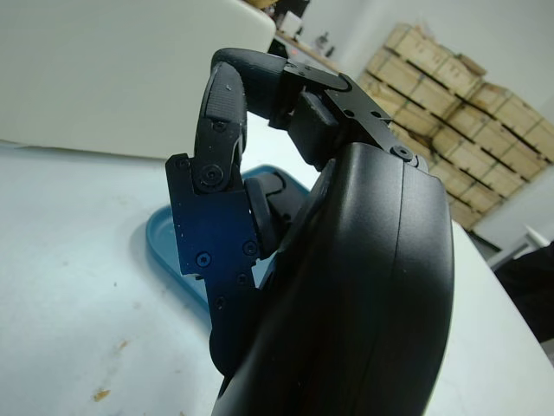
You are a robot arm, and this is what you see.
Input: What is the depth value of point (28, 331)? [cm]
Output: Maybe 13.7 cm.
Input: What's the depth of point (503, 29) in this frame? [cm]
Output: Maybe 272.5 cm.
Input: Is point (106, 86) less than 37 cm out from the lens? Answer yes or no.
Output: Yes.
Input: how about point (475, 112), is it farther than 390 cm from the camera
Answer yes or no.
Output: No.
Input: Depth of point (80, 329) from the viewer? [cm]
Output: I'd say 15.0 cm.
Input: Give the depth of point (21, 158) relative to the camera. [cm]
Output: Point (21, 158) sits about 20.7 cm away.
